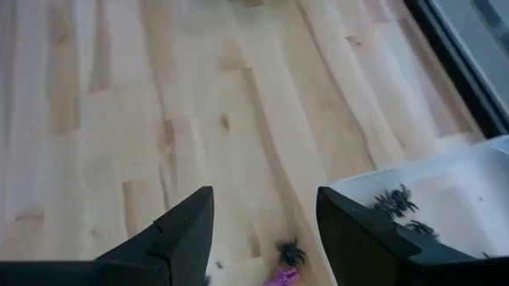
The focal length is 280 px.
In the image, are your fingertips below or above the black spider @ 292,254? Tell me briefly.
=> The fingertips appear above the black spider @ 292,254 in the image.
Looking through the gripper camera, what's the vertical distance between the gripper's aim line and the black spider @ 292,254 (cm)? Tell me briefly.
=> Around 13.1 centimeters down, I think.
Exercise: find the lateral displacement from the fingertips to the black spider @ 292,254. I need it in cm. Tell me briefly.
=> 3.7 centimeters right or so.
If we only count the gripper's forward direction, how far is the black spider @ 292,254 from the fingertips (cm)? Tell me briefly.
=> Approximately 12.7 centimeters.
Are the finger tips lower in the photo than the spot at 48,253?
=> No.
